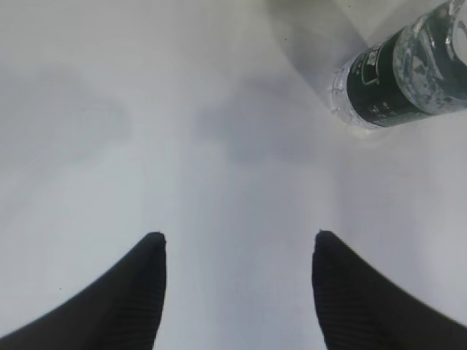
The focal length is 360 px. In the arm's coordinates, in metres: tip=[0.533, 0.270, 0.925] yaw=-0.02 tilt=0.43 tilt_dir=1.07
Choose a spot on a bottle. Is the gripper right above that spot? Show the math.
Bottle: pixel (407, 79)
Where the gripper would land: (197, 210)
Gap right in the picture ≈ 0.101 m
Gap up in the picture ≈ 0.078 m
Picture right, in the arm's axes = (cos(yaw), sin(yaw)) = (cos(-0.02), sin(-0.02)) = (1.000, -0.020)
Picture up, in the arm's axes = (-sin(yaw), cos(yaw)) = (0.020, 1.000)
Move = gap right × picture right + gap up × picture up = 0.101 × (1.000, -0.020) + 0.078 × (0.020, 1.000) = (0.103, 0.076) m
Target = tip + move = (0.533, 0.270) + (0.103, 0.076) = (0.636, 0.346) m
Length of the move = √(0.103² + 0.076²) = 0.128 m
Lined up (within 0.02 m)? 0.128 ≥ 0.02, so no
